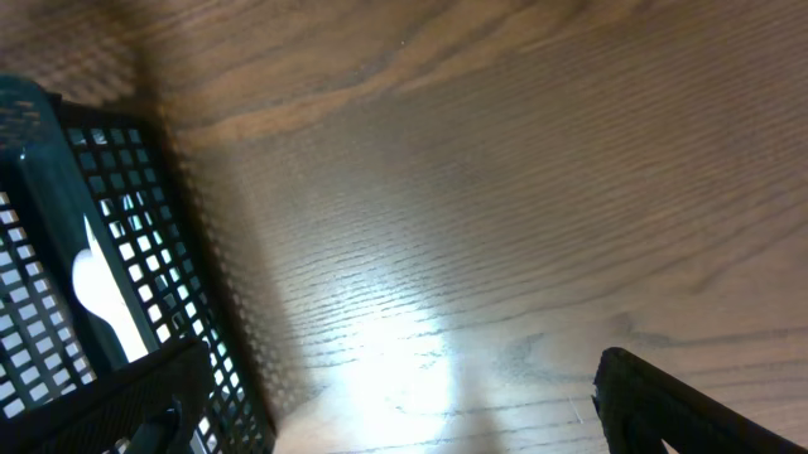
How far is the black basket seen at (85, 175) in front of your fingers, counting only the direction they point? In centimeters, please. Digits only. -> 11.0
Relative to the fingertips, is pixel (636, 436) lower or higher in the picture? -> lower
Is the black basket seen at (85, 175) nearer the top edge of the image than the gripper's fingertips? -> yes
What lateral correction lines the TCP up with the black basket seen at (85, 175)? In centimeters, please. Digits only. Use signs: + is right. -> -14.8
